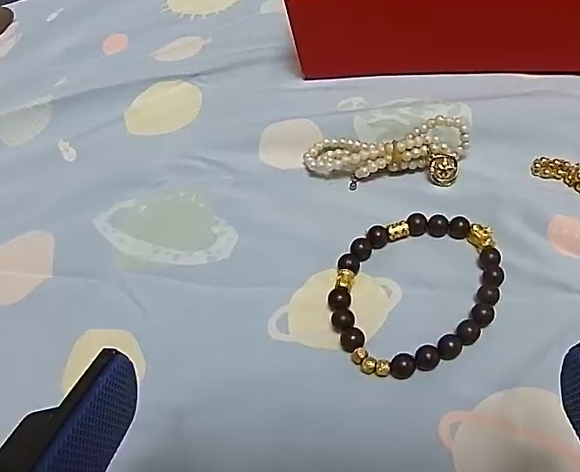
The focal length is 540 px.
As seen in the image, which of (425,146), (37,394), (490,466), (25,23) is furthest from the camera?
(25,23)

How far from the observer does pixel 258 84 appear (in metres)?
0.281

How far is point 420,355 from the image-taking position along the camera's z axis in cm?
16.4

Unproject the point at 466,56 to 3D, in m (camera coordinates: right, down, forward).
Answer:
(0.086, -0.088, 0.244)

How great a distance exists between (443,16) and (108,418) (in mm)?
218

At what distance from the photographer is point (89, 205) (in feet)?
0.808

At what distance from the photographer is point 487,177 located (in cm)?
20.9

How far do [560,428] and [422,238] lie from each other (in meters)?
0.087

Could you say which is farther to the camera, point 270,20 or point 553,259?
point 270,20

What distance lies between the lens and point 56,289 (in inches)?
8.57

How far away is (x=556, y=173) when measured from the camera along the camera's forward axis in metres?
0.201

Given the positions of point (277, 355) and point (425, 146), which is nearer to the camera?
point (277, 355)

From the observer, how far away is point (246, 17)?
1.089 ft

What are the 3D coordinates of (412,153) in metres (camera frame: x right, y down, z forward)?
(0.049, -0.033, 0.212)

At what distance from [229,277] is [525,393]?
0.114 meters

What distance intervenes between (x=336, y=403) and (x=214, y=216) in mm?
98

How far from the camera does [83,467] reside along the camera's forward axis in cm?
9.1

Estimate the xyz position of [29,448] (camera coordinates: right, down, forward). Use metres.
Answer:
(-0.045, 0.036, 0.080)

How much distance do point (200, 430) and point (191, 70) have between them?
210 mm

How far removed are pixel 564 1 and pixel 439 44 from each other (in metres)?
0.065

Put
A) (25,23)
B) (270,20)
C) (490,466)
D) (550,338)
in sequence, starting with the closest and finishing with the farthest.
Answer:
(490,466)
(550,338)
(270,20)
(25,23)

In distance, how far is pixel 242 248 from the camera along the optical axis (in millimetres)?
212

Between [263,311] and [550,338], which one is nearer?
[550,338]
